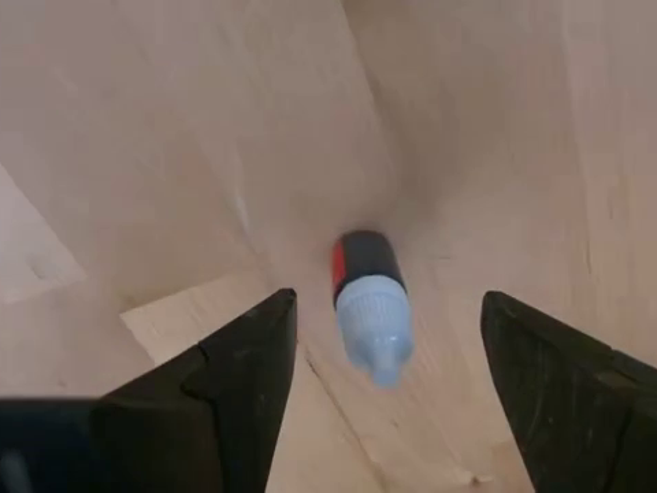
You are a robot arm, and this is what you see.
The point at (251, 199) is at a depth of 11.4cm.
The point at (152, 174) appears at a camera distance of 11.1cm.
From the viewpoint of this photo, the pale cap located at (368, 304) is 9.9cm away.
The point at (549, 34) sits 9.9cm from the camera.
